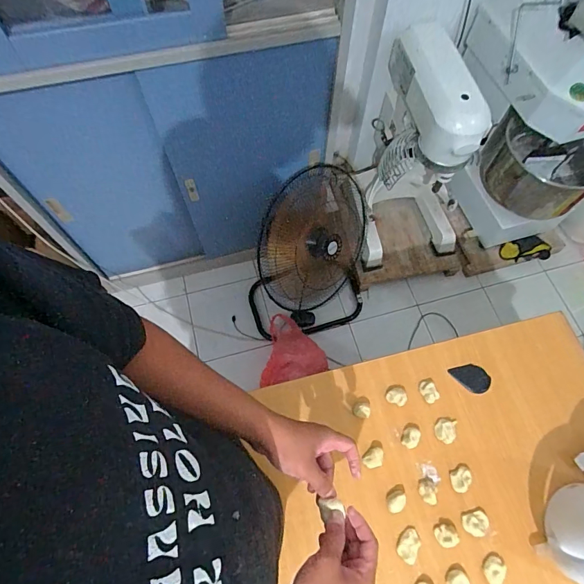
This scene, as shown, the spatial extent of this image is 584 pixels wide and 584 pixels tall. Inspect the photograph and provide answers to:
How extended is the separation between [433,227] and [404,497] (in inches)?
51.27

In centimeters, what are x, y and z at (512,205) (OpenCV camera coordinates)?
(87.4, -34.3, 153.4)

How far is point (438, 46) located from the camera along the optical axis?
1260 millimetres

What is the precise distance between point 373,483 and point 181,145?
3.235 feet

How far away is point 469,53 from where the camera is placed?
63.92 inches

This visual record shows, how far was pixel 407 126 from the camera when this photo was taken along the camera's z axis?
1351mm

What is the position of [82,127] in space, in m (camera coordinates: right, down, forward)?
(-0.518, -0.407, 0.969)

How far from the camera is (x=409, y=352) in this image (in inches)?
29.64

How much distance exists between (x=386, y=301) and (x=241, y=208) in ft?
2.39

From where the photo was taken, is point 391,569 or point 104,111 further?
point 104,111

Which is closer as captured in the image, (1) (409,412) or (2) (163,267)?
(1) (409,412)

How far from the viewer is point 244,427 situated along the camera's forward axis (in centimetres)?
45.7

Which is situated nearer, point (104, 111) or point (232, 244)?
point (104, 111)

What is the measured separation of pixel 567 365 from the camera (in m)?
0.76

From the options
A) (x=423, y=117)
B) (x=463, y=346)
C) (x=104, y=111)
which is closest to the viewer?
(x=463, y=346)

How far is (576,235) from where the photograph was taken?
5.950 ft

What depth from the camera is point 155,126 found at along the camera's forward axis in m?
1.03

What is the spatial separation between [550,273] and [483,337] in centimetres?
129.7

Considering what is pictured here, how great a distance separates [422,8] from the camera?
4.253ft

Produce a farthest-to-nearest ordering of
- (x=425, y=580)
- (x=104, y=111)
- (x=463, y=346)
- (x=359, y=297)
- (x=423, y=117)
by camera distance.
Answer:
(x=359, y=297), (x=423, y=117), (x=104, y=111), (x=463, y=346), (x=425, y=580)

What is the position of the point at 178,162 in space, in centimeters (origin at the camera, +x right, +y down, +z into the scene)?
(-34.0, -38.8, 117.1)

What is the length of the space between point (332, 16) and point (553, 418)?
98.4cm

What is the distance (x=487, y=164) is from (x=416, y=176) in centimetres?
29.2
